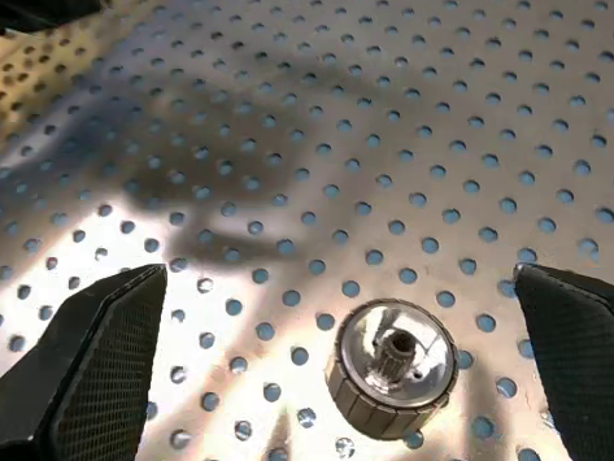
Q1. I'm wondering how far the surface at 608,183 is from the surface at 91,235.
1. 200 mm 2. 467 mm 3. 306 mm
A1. 1

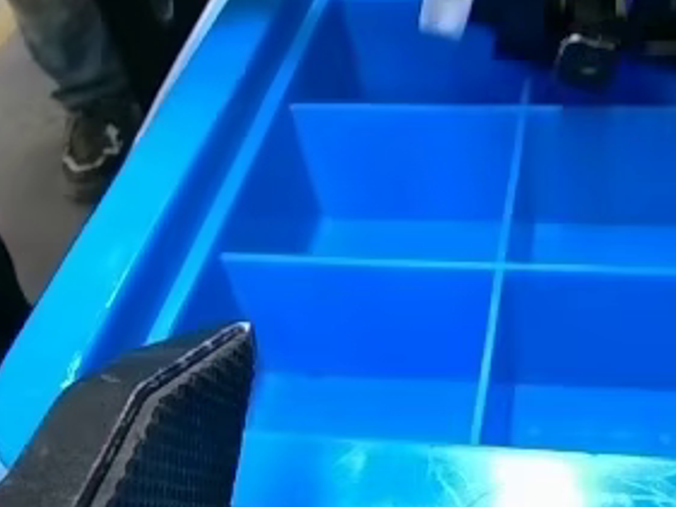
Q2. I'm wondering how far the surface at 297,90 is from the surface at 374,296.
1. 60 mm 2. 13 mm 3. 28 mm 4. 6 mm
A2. 1

